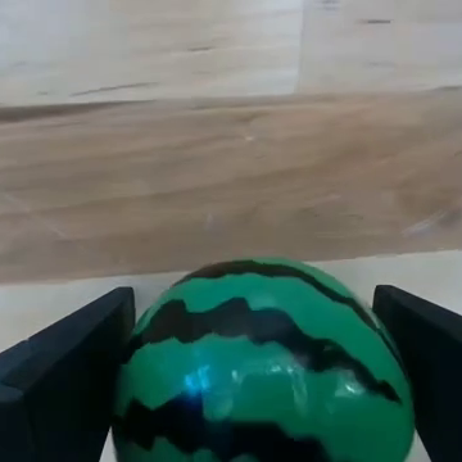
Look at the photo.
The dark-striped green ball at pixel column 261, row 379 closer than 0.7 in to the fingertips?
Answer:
no
